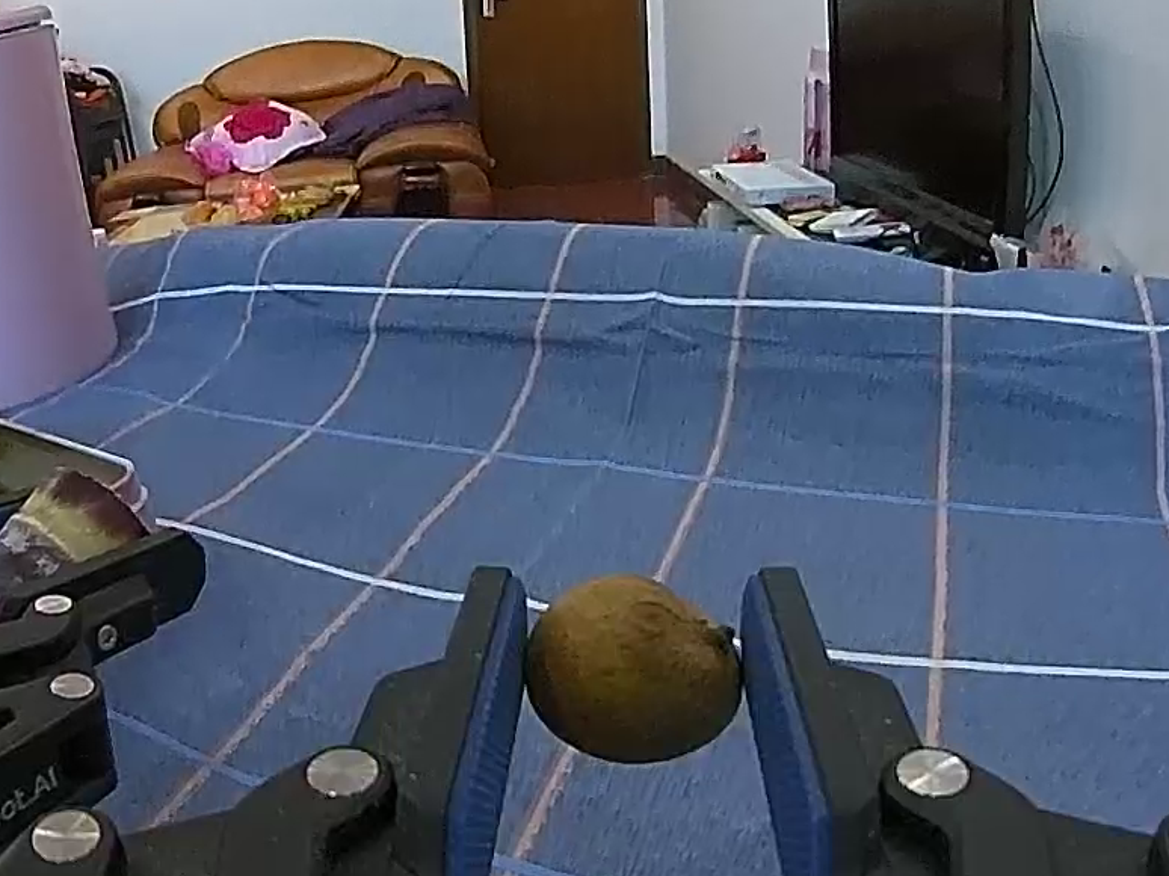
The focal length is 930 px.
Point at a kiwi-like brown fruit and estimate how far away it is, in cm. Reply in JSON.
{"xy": [627, 674], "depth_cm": 10.8}
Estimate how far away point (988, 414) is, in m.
0.347
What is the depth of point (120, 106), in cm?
370.8
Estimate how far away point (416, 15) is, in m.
4.077
